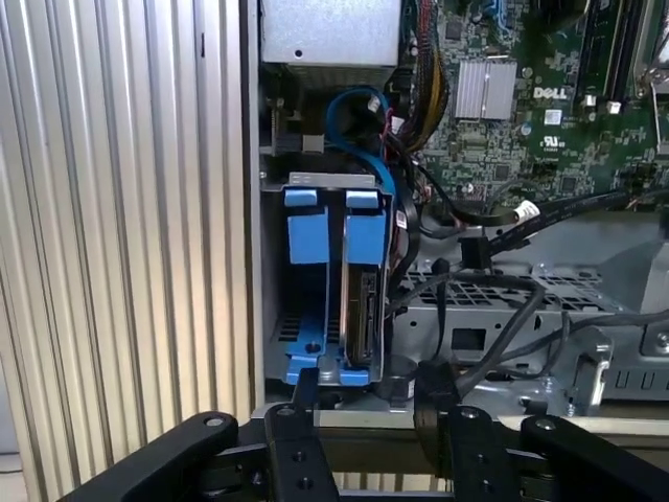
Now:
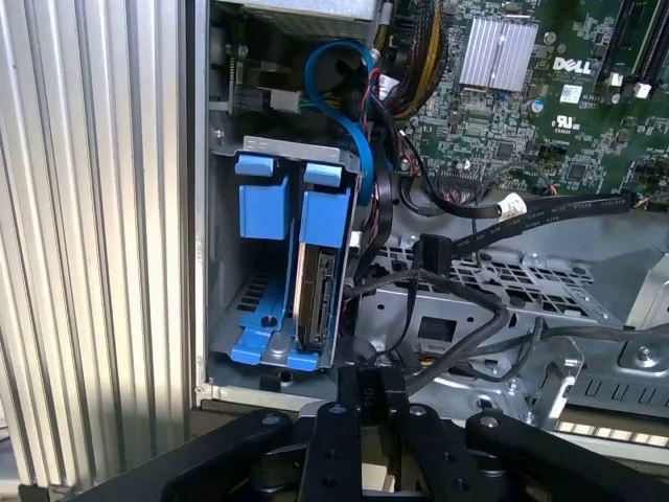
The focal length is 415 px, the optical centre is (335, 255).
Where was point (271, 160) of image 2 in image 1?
[314, 191]
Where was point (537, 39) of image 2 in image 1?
[517, 74]
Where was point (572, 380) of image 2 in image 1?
[606, 364]
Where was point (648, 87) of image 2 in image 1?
[618, 104]
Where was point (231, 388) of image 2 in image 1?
hidden
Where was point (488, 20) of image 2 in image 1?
[473, 62]
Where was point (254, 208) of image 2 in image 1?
[301, 236]
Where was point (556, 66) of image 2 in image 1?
[536, 95]
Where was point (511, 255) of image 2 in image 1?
[521, 268]
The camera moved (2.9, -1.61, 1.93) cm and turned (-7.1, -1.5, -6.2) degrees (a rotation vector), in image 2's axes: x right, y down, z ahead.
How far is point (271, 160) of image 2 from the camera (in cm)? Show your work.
In image 1: (314, 191)
Lens distortion: small
Without the rotation = (314, 191) rotated by (7.1, 1.5, 6.2) degrees = (334, 136)
Shift in x = 334 − 271 = 63 px
Pixels from centre = 334 − 335 = -1 px
Depth = (focal length × move right − pixels from centre × move ahead) ÷ shift = (415 × 2.9 − (-1) × 1.93) ÷ 63 = (1203.5 − (-1.93)) ÷ 63 = 1205.43 ÷ 63 = 19.1 cm
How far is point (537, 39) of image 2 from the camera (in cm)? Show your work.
In image 1: (517, 74)
Lens distortion: small
Without the rotation = (517, 74) rotated by (7.1, 1.5, 6.2) degrees = (565, 30)
Shift in x = 565 − 537 = 28 px
Pixels from centre = 565 − 335 = 230 px
Depth = (focal length × move right − pixels from centre × move ahead) ÷ shift = (415 × 2.9 − 230 × 1.93) ÷ 28 = (1203.5 − 443.9) ÷ 28 = 759.6 ÷ 28 = 27.1 cm
